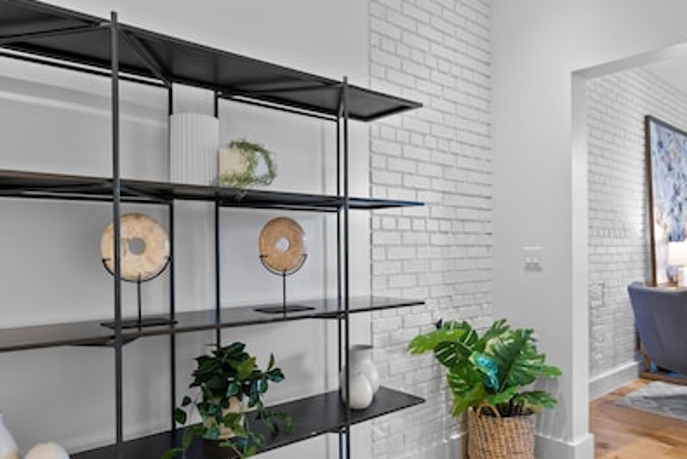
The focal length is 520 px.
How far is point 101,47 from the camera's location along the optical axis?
166 cm

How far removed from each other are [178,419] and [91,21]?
4.01 feet

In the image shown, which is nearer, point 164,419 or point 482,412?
point 164,419

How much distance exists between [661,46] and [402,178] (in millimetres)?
1397

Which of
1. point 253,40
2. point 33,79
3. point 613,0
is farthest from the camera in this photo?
point 613,0

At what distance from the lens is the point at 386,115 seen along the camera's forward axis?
7.93ft

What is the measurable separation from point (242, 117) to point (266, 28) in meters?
0.40

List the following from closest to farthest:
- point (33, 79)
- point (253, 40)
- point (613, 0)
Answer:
point (33, 79)
point (253, 40)
point (613, 0)

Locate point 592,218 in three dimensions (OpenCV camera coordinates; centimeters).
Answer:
(204, -9, 409)

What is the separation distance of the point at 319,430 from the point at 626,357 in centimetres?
376

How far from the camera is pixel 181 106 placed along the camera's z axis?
6.46 feet

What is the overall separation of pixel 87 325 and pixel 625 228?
4389 millimetres

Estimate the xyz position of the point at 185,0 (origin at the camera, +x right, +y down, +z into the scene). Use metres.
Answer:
(-0.58, -0.84, 1.99)

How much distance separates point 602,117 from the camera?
423 centimetres

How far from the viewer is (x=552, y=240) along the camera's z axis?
2816 millimetres

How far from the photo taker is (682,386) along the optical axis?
4.22 metres

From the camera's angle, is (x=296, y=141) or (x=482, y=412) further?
(x=482, y=412)

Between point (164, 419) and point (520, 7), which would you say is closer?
point (164, 419)

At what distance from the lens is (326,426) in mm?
1880

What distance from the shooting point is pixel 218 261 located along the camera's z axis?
1.98m

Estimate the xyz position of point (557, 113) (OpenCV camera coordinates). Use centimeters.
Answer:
(120, -64, 282)

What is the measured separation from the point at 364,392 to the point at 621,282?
338 cm

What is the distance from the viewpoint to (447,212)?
9.47 ft
